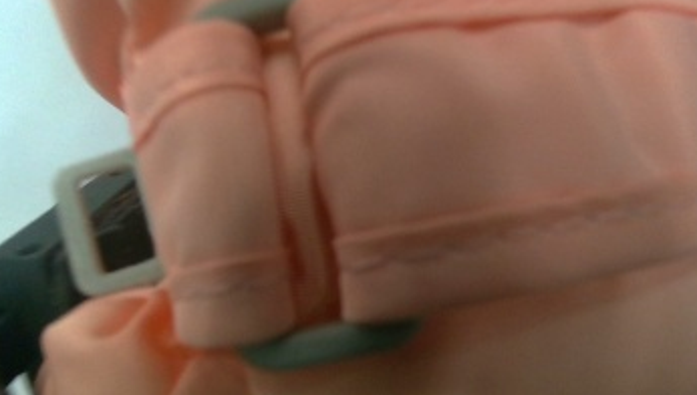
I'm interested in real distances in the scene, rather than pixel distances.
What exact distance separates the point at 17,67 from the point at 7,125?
0.02m

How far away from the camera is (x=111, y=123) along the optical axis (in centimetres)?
11.8

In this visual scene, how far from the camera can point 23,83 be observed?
0.392ft

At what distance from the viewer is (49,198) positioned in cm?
11.4

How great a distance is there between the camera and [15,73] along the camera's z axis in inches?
4.73

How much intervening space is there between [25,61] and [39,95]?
0.038 feet

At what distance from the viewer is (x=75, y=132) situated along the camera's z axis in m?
0.12

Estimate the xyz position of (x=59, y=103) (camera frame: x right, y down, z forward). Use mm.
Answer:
(-80, -26, 119)

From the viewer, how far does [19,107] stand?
0.12 meters

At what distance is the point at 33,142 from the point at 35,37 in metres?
0.03

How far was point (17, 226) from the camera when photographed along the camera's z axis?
0.367 ft

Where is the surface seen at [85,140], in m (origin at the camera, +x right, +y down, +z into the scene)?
(-0.071, -0.016, 0.117)

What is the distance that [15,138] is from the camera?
11.7cm

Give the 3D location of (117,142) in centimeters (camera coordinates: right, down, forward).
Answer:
(-6.2, -1.5, 11.8)

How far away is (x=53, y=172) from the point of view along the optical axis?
0.378 ft
